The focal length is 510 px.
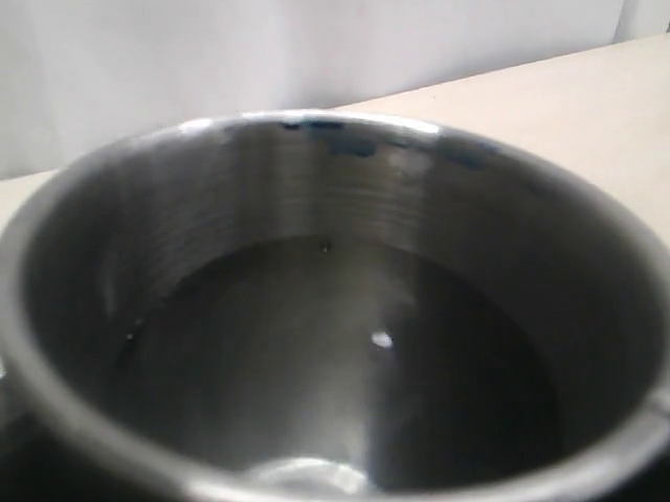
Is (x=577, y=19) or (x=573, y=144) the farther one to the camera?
(x=577, y=19)

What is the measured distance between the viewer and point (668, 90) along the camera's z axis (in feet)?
1.760

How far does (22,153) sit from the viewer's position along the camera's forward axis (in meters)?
0.360

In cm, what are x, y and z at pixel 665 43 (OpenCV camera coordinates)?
(44.5, -24.7, 69.6)

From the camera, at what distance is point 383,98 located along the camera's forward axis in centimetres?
50.9

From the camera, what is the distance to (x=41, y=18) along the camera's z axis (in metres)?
0.327

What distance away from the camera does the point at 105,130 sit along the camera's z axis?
0.386 meters

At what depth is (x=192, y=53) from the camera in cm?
39.2

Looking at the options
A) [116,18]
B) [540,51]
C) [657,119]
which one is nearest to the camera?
[116,18]

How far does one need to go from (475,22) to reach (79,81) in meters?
0.396

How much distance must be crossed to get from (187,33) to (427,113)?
0.724 feet

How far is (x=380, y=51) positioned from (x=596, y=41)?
0.382 m

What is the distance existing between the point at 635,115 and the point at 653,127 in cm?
2.7

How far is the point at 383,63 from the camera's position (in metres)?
0.506

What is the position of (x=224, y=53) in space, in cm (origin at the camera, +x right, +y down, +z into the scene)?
(-8.6, -13.7, 40.7)

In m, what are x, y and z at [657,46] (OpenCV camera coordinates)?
(0.425, -0.238, 0.680)

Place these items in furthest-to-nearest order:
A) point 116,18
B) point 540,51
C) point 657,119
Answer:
point 540,51
point 657,119
point 116,18

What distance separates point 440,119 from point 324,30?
5.07 inches

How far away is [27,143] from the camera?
35.9 cm

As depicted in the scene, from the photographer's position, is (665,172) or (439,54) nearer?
(665,172)

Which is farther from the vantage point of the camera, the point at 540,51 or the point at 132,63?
the point at 540,51

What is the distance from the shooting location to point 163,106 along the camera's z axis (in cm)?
40.1

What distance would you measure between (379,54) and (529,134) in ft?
0.523
